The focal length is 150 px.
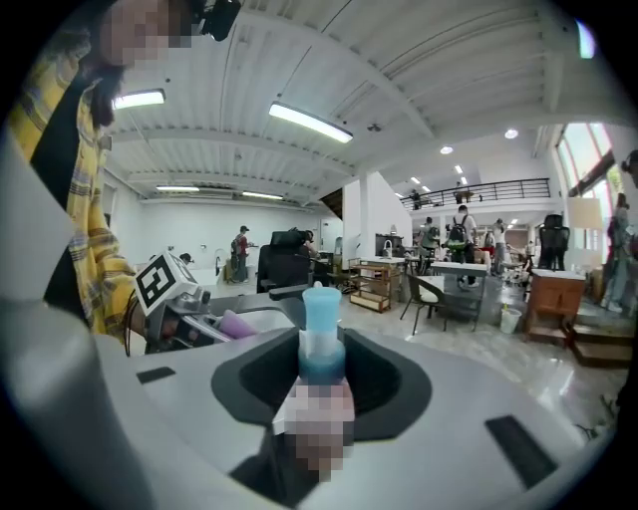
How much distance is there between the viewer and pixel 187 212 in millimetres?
3670

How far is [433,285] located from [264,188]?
4.43m

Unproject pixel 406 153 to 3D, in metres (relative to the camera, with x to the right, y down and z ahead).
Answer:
(1.460, -1.786, 2.138)

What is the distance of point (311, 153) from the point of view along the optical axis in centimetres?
269.2

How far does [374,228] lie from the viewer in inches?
121.58

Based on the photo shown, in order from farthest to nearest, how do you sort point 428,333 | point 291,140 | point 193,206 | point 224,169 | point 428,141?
point 193,206 > point 224,169 > point 291,140 > point 428,141 > point 428,333

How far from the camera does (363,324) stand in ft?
5.89

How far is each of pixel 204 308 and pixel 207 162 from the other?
402.2cm

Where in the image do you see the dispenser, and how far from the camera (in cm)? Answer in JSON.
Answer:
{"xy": [322, 325], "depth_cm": 8.3}

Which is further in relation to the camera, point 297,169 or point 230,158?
point 297,169

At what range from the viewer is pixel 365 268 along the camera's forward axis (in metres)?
2.41

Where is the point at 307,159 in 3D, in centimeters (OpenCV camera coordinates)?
(-30.0, -190.0, 267.5)

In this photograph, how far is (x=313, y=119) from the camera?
1.48 m

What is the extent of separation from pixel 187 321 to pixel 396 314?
2368 millimetres

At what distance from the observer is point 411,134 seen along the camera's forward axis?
190.9 cm

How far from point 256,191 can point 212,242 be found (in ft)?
7.00

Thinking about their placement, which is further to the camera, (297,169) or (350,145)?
(297,169)

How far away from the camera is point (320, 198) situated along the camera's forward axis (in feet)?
16.02
